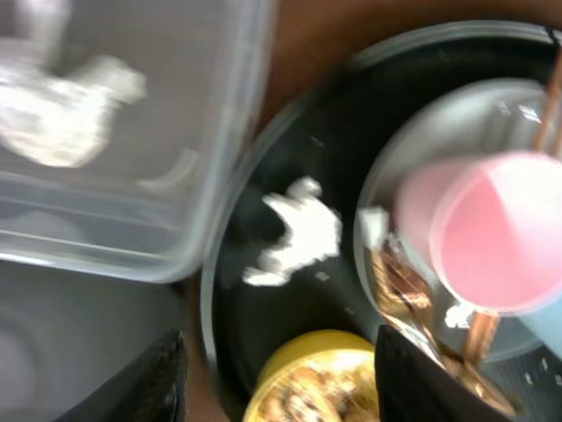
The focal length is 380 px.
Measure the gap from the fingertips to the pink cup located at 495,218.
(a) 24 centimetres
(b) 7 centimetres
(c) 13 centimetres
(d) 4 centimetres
(c) 13 centimetres
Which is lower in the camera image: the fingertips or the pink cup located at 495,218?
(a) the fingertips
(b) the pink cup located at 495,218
(a) the fingertips
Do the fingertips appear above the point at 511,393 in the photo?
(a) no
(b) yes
(b) yes
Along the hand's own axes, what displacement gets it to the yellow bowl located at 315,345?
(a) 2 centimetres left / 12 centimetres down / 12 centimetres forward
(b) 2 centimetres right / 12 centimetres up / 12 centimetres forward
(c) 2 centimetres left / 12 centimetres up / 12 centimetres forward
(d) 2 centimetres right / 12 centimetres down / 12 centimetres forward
(d) 2 centimetres right / 12 centimetres down / 12 centimetres forward
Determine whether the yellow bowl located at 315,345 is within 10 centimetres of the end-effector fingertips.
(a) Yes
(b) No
(b) No
